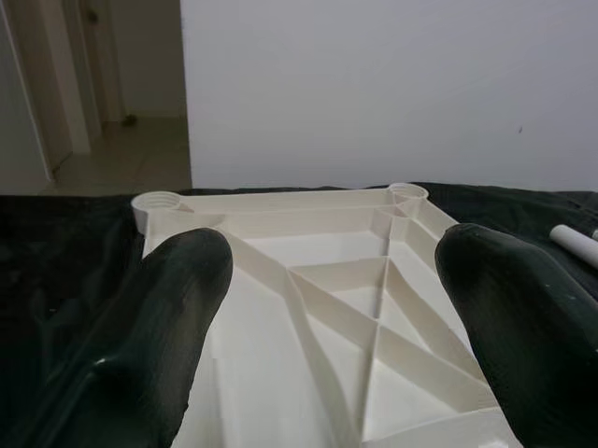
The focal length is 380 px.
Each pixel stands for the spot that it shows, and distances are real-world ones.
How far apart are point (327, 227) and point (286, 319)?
163mm

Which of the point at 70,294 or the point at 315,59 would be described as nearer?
the point at 70,294

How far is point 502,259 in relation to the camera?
74mm

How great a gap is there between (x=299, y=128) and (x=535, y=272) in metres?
0.471

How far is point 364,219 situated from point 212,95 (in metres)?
0.246

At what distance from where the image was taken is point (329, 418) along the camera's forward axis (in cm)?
21.9

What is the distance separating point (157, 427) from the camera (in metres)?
0.063

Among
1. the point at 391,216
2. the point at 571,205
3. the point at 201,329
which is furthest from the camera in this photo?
the point at 571,205

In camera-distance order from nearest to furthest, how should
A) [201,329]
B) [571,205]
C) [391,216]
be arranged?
[201,329], [391,216], [571,205]

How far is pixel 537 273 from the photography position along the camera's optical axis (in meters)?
0.067

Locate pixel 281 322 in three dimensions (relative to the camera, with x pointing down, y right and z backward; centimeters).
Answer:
(7.6, -1.8, -28.5)

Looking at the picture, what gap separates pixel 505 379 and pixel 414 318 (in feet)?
0.784

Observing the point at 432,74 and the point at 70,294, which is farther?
the point at 432,74

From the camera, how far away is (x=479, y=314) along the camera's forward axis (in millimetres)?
81

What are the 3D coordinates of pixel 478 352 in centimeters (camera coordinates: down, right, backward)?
(2.9, 3.8, -8.2)

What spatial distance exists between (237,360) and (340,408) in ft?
0.238

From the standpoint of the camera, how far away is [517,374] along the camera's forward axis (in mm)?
69

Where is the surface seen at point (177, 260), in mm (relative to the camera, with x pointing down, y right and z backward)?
(8, -26, -76)

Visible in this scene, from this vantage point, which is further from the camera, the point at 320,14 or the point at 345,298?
the point at 320,14

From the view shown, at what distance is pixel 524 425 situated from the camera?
0.068 meters

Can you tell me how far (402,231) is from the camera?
42.8 cm

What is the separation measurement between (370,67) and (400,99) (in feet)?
0.208

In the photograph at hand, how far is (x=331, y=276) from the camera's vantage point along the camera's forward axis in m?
0.327
